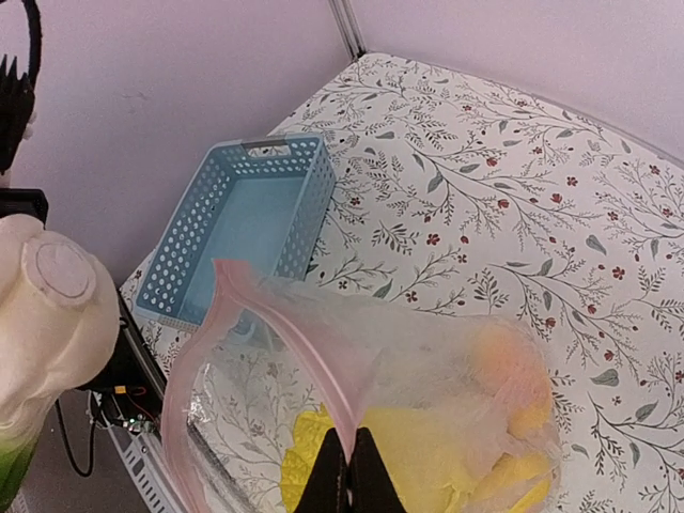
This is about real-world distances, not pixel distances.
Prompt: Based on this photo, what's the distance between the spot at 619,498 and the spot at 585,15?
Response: Approx. 23.1 in

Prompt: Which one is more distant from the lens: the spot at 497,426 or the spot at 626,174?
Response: The spot at 626,174

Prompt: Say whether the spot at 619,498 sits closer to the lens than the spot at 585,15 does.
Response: Yes

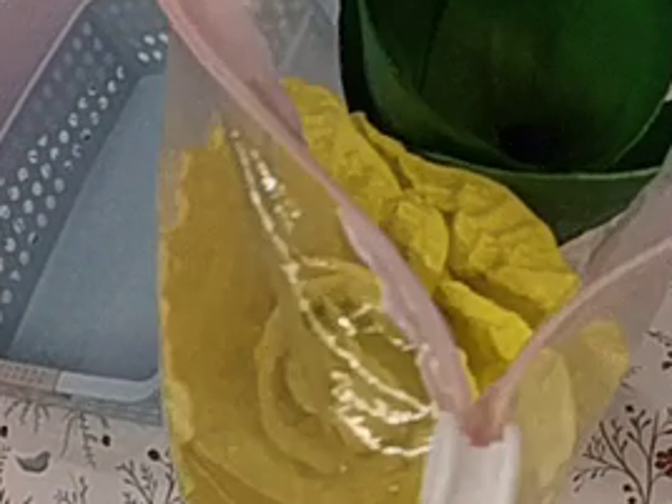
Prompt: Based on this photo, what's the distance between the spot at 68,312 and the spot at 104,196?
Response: Approx. 3.6 in

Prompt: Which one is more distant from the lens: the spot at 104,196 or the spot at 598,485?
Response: The spot at 104,196

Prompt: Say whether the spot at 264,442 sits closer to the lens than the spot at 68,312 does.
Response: Yes

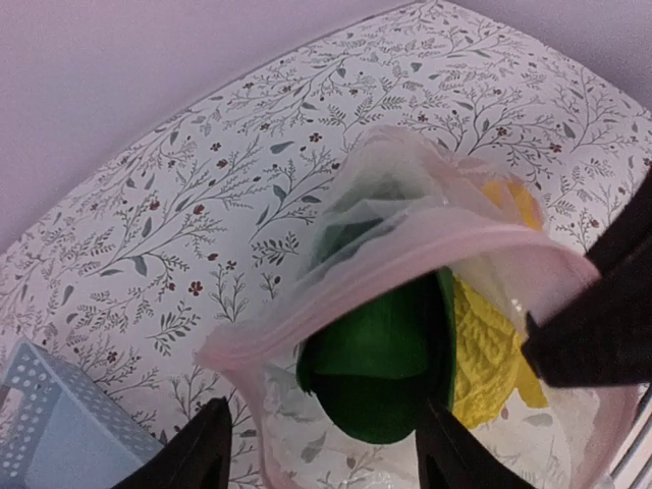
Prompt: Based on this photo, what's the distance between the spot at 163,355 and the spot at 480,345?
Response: Approx. 11.6 in

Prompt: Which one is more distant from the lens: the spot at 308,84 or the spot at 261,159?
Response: The spot at 308,84

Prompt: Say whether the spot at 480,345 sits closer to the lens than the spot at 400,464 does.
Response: Yes

